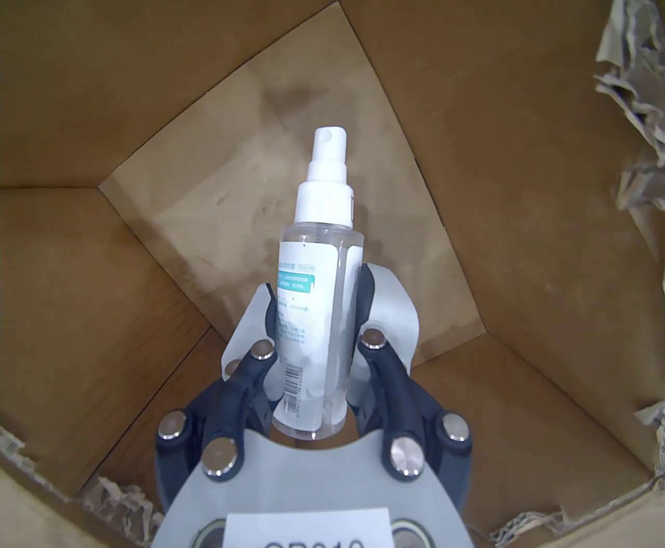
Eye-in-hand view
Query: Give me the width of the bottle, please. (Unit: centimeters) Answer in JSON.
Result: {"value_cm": 3.2}
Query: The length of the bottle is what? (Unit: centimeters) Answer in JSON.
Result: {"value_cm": 13.7}
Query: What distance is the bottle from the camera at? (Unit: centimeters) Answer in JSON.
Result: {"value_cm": 9.4}
